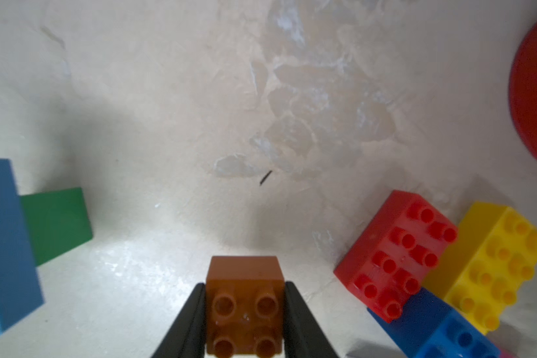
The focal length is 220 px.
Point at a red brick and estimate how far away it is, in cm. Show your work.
Pixel: (393, 250)
Edge pixels: (361, 301), (431, 206)
Size in the image = √((431 − 361)² + (301 − 206)²) = 118 px
Real size ≈ 6.2 cm
Depth = focal length × real size ÷ size in the image = 220 × 6.2 ÷ 118 = 11.6 cm
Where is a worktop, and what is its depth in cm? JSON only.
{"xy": [172, 114], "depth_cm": 13.8}
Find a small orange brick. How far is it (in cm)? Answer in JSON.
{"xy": [244, 314], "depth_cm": 8.5}
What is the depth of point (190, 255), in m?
0.141
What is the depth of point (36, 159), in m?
0.137
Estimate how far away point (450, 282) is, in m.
0.127
